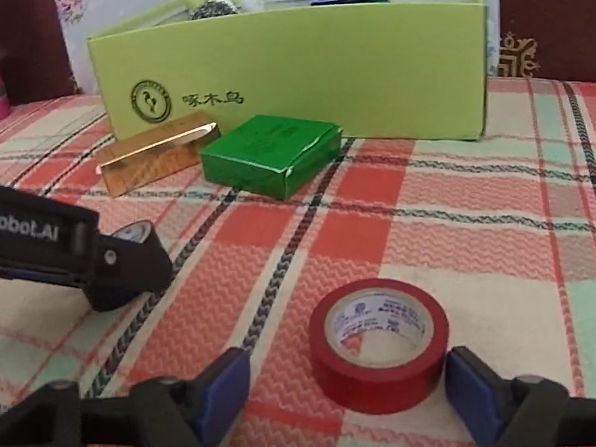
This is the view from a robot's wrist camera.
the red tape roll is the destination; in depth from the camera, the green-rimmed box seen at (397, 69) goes closer
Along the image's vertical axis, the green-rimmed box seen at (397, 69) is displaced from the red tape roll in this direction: up.
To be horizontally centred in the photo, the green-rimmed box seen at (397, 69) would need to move left.
